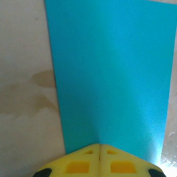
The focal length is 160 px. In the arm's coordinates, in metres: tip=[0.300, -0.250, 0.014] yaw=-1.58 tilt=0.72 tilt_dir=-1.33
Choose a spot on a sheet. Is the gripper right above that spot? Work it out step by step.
Sheet: pixel (112, 70)
Going straight down, the gripper lands at: (97, 150)
Offset right in the picture: about 0.010 m
Offset up in the picture: about 0.048 m
Picture right, in the arm's axes = (cos(yaw), sin(yaw)) = (cos(-1.58), sin(-1.58)) = (-0.009, -1.000)
Picture up, in the arm's axes = (-sin(yaw), cos(yaw)) = (1.000, -0.009)
Move = offset right * picture right + offset up * picture up = 0.010 * (-0.009, -1.000) + 0.048 * (1.000, -0.009) = (0.048, -0.010) m
Target = tip + move = (0.300, -0.250) + (0.048, -0.010) = (0.348, -0.260) m
Distance to move = sqrt(0.048^2 + (-0.010)^2) = 0.049 m
Lined up (within 0.02 m)? 0.049 >= 0.02, so no
